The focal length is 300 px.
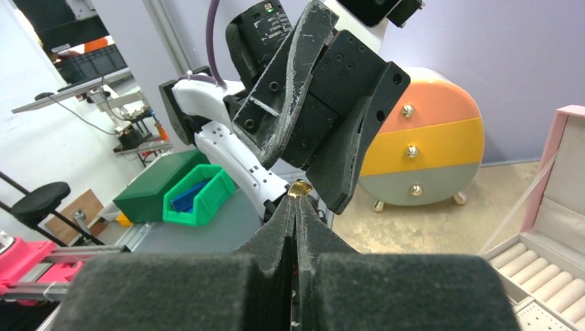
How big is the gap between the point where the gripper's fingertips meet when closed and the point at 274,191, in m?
0.347

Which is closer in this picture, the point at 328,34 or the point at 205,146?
the point at 328,34

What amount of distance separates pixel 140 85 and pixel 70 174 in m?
2.220

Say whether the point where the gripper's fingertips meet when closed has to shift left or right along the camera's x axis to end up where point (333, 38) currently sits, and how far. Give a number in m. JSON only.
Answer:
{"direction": "right", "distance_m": 0.025}

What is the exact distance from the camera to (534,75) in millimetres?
573

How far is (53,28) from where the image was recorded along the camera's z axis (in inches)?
41.99

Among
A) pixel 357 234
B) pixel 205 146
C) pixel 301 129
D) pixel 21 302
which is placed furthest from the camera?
pixel 21 302

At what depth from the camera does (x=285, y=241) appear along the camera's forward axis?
0.288ft

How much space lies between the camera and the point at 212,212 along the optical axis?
0.762 m

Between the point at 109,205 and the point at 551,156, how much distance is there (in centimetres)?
315.6

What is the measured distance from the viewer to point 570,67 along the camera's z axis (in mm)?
554

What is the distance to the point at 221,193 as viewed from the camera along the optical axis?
0.794 meters

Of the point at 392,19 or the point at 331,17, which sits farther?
the point at 392,19

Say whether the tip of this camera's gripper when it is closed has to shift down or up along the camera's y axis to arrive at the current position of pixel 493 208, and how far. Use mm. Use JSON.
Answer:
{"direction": "down", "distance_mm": 54}

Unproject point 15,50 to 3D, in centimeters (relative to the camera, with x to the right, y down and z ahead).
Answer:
(-205.9, -87.3, 216.2)

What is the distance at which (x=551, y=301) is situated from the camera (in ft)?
1.068

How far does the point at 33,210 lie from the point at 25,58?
123.6 cm

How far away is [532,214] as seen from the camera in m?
0.380

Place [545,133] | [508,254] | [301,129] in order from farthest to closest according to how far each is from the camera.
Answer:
1. [545,133]
2. [508,254]
3. [301,129]

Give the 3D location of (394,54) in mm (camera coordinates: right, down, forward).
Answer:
(197, -237, 607)

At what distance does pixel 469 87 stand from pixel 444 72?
61 millimetres

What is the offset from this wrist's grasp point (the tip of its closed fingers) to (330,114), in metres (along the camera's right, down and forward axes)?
(0.024, -0.054, 0.057)

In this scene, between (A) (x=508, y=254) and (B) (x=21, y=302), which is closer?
(A) (x=508, y=254)

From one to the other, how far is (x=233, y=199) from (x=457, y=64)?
60.8cm

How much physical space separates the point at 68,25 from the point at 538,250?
1469 mm

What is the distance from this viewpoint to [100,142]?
8.869ft

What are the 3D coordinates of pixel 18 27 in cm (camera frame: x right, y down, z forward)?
(-206.1, -105.0, 218.7)
